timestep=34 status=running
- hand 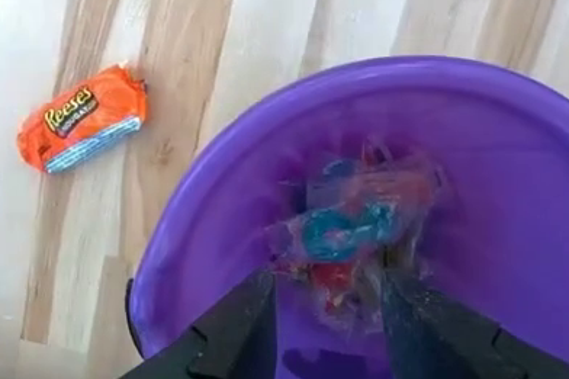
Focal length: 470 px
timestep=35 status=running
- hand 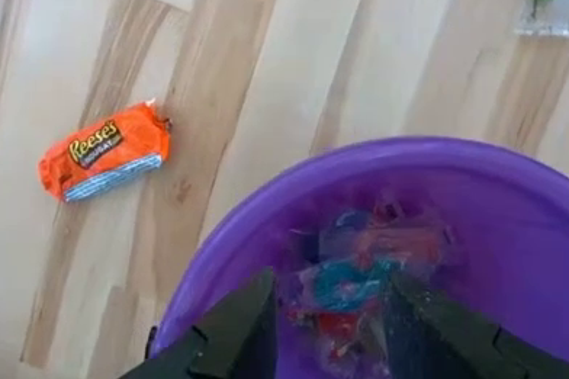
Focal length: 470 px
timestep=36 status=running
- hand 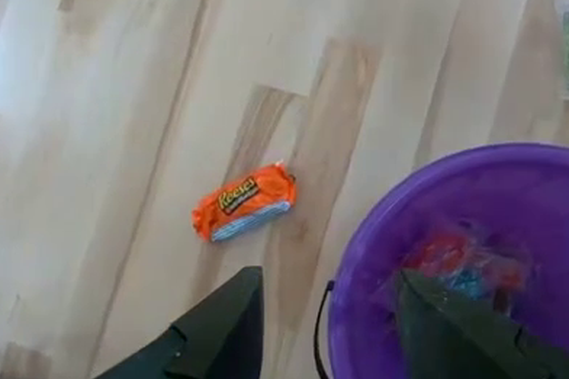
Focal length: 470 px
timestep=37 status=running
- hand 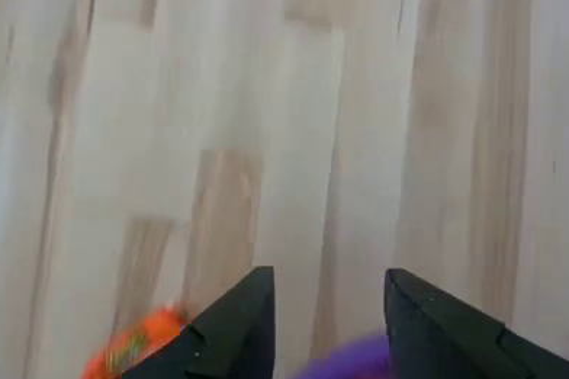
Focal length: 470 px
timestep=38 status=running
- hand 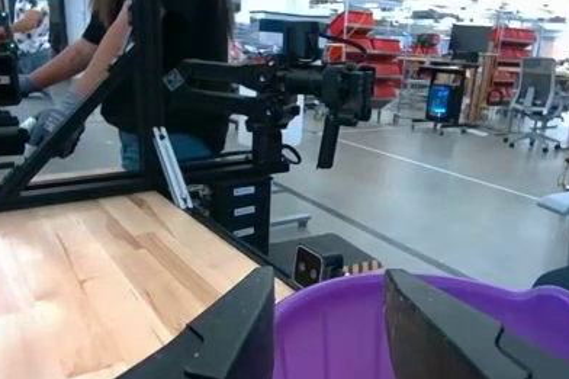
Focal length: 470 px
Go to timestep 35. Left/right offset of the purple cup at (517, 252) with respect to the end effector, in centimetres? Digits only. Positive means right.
+8.2
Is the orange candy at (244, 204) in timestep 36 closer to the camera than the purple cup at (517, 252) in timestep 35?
Nope
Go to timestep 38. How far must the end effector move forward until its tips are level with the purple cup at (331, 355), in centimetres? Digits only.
10.6
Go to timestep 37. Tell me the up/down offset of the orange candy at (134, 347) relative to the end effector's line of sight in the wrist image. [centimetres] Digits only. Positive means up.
-12.7
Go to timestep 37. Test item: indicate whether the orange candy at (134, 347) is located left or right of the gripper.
left
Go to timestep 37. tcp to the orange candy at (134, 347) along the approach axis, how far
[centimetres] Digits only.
14.7
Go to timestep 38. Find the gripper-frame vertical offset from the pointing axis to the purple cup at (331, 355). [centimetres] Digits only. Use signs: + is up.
-10.0
